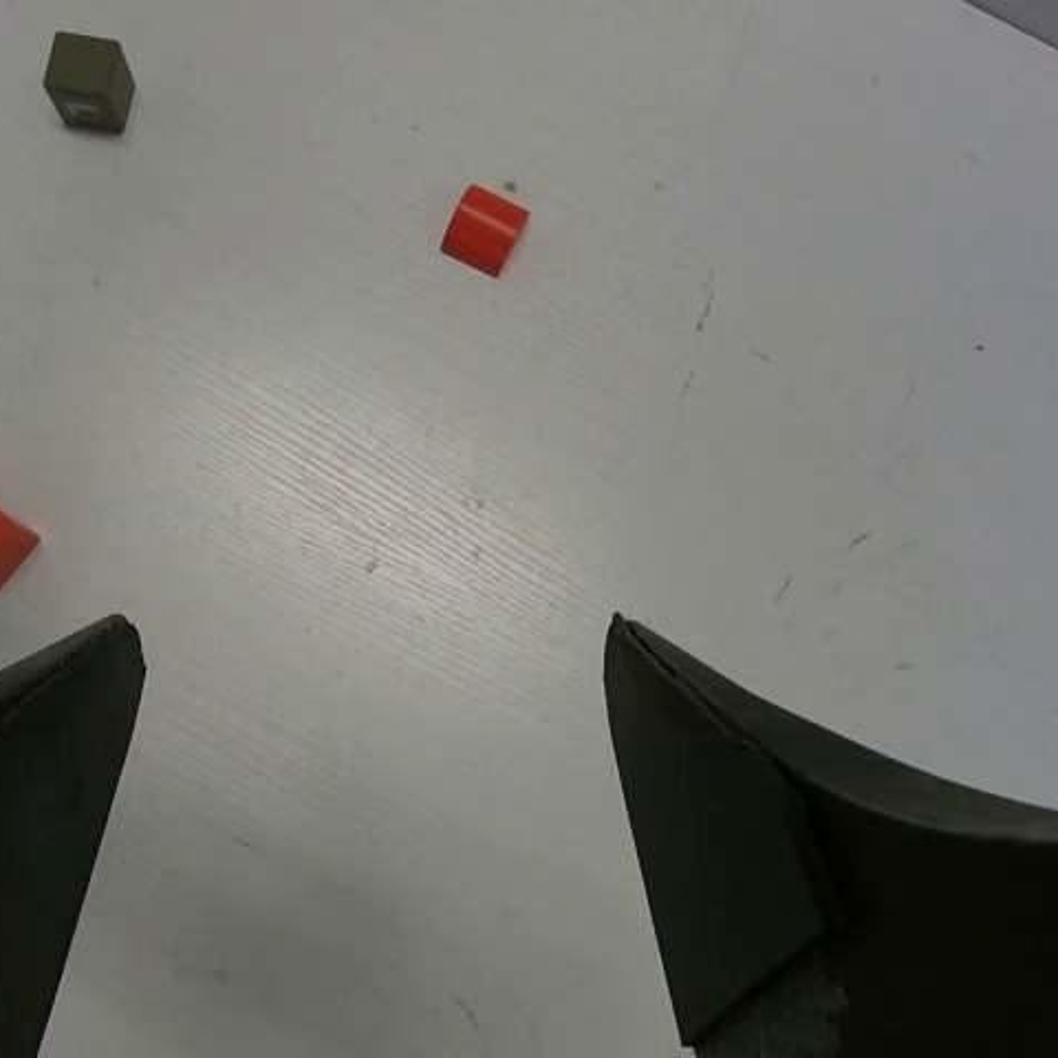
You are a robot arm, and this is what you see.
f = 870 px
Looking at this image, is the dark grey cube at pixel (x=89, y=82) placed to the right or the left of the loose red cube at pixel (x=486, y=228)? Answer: left
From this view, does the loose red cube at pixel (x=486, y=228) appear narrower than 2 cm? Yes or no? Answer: No.
